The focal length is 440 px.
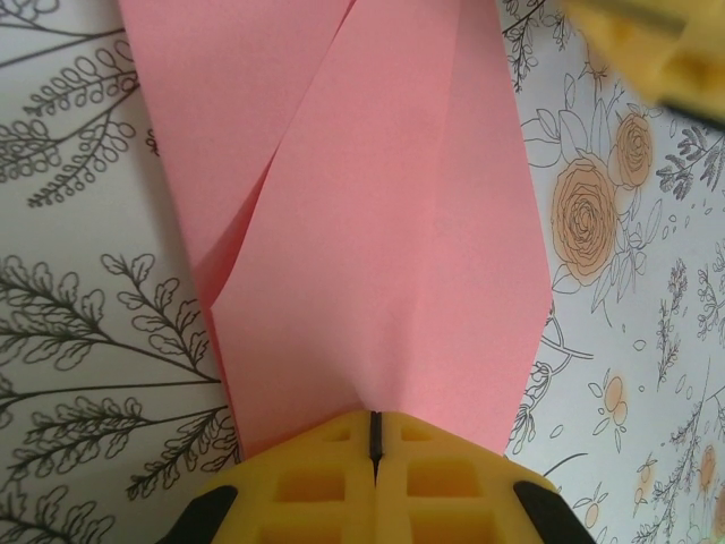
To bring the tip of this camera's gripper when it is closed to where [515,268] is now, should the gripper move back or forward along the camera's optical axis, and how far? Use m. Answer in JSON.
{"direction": "forward", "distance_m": 0.028}

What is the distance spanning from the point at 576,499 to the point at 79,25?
7.04 inches

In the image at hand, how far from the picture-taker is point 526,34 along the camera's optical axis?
12.2 cm

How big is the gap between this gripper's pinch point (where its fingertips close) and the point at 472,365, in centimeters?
3.3

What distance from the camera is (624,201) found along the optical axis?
6.16 inches

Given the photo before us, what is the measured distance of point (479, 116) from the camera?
0.110 metres

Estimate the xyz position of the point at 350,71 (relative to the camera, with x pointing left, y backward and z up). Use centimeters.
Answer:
(0.3, -8.8, 4.0)

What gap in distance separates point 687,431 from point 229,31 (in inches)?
9.31

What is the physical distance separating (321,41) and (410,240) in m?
0.044

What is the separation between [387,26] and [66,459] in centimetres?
9.8

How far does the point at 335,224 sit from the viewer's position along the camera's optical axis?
8.8 cm

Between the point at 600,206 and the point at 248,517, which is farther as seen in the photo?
the point at 600,206

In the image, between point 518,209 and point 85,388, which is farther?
point 518,209

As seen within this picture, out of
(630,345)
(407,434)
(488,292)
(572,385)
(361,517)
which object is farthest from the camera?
(630,345)

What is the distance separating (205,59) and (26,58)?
24 millimetres

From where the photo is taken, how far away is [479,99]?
11.0cm

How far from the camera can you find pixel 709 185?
20.0 centimetres

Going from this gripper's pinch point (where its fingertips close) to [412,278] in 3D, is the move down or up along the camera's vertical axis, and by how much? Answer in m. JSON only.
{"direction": "up", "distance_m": 0.033}

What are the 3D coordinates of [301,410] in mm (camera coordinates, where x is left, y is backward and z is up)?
(12, -85, -27)

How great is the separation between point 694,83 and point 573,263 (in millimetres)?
70

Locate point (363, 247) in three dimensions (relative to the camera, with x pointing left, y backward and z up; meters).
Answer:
(0.001, -0.092, 0.005)

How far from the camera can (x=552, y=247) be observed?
0.132 meters

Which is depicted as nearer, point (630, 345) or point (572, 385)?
point (572, 385)

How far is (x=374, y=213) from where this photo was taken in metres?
0.093

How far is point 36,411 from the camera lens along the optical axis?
0.207 ft

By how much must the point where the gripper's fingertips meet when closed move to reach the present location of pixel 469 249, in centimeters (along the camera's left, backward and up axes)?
(-2.4, -1.7, 4.0)

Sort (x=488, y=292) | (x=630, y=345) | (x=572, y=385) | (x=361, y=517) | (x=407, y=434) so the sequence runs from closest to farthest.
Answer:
1. (x=361, y=517)
2. (x=407, y=434)
3. (x=488, y=292)
4. (x=572, y=385)
5. (x=630, y=345)
